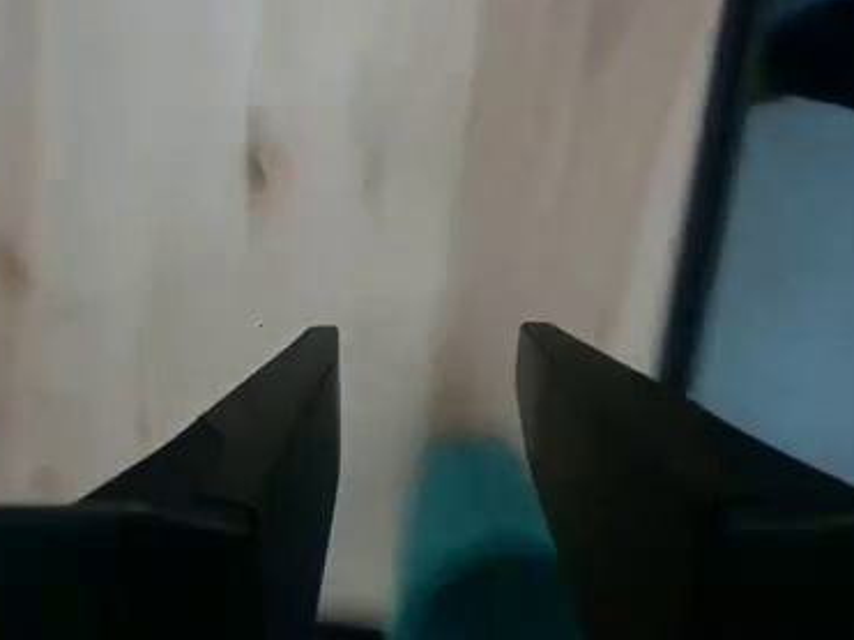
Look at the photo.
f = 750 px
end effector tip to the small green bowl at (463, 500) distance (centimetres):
20.0
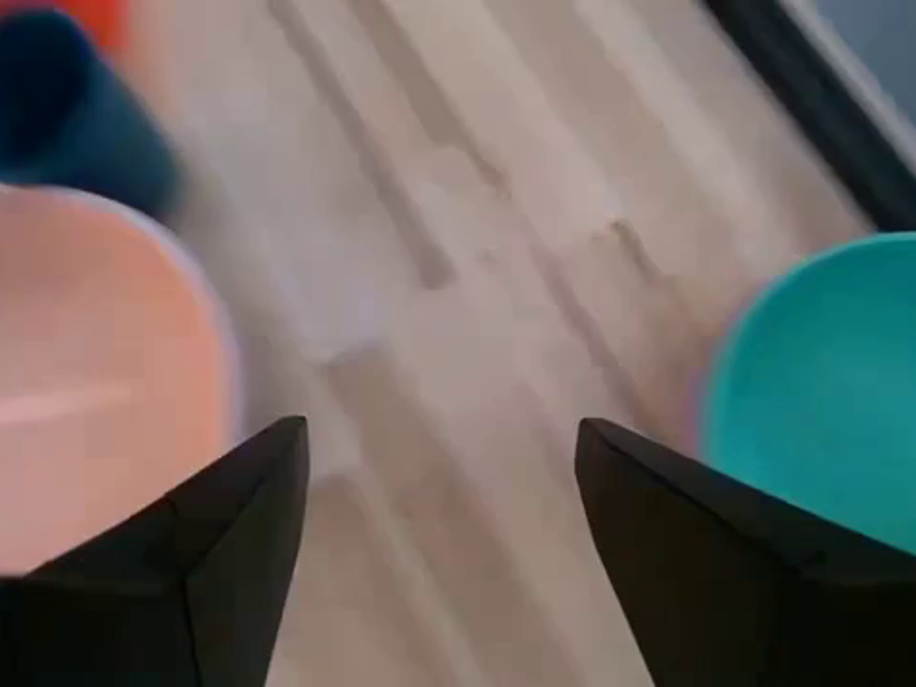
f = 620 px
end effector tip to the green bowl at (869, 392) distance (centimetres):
27.2
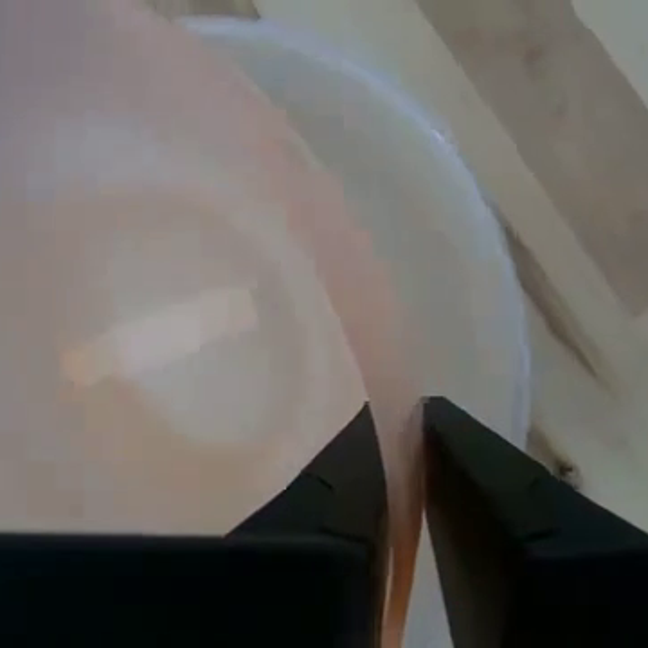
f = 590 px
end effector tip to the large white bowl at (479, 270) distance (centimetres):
12.0
